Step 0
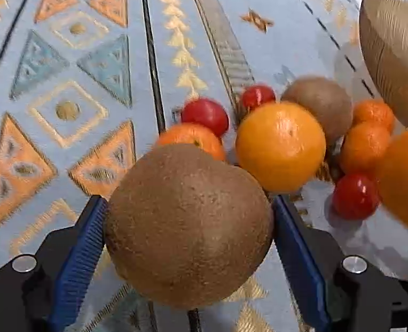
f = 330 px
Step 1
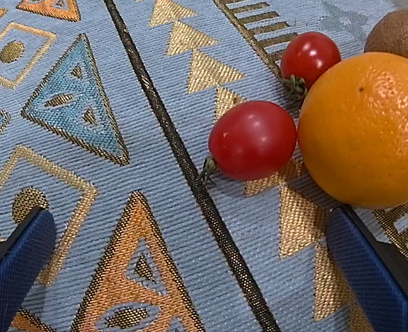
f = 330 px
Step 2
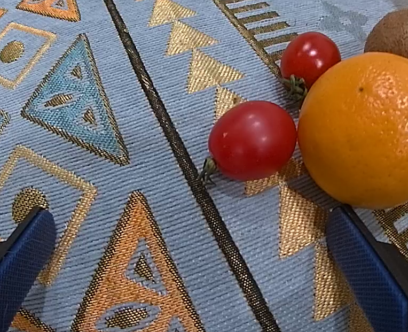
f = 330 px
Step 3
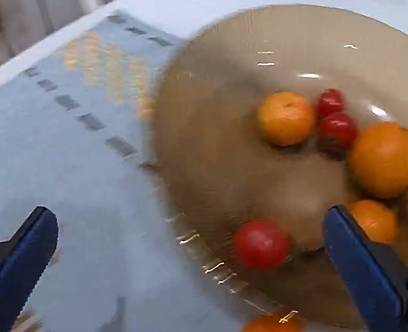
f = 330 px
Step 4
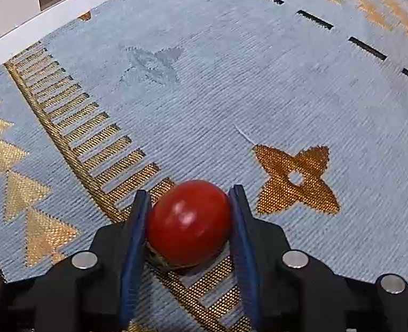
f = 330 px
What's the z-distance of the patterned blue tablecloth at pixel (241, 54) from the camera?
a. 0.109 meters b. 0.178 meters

b

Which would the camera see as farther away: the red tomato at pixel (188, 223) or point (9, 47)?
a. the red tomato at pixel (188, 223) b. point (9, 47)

b

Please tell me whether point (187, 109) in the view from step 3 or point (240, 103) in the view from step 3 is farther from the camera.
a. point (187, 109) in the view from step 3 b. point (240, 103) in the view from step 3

b

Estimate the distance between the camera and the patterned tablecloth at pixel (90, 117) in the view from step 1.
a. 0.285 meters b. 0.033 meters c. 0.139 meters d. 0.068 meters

c

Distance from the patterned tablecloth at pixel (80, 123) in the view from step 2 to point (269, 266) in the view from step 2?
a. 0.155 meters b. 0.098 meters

b

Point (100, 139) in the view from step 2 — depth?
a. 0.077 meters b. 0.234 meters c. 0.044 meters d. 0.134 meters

d

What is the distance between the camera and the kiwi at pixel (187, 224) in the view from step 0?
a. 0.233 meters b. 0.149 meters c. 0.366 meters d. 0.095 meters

d

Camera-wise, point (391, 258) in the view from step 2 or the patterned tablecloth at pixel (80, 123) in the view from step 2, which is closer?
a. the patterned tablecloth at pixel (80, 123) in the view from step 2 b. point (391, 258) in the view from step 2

b

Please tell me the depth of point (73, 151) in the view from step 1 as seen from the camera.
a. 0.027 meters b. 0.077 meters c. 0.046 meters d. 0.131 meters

d

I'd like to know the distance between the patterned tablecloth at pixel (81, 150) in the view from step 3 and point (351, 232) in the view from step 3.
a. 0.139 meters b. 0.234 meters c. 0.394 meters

b

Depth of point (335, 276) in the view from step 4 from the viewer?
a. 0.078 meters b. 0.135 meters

a

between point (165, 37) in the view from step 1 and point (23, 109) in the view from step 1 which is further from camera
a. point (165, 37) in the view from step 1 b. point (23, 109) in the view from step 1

a

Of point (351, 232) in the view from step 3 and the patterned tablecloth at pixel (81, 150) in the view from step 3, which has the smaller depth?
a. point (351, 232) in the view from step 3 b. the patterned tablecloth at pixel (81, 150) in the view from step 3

a

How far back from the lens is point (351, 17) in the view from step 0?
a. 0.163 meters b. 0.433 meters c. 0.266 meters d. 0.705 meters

b

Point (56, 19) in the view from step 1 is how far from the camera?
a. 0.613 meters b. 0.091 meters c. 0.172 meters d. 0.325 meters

c

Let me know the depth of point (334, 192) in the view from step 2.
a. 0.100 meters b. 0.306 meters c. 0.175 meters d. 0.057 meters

a

